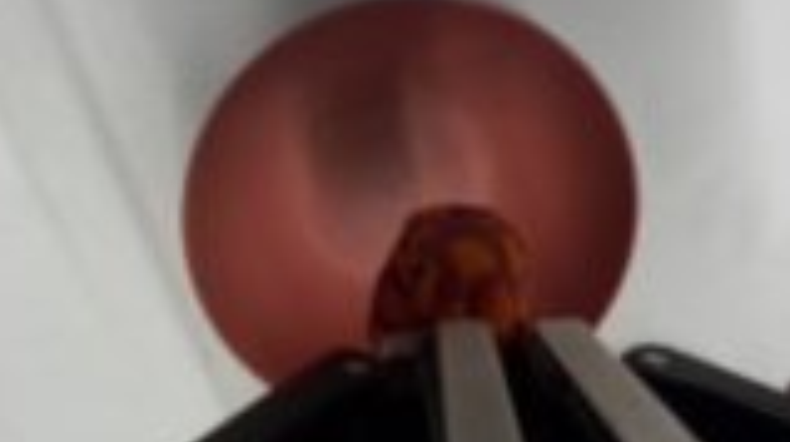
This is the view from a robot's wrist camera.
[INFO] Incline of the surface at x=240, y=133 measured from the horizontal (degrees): 69 degrees
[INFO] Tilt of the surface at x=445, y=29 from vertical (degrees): 23 degrees
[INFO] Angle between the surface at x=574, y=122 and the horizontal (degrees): 66 degrees
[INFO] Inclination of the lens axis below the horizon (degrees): 72 degrees
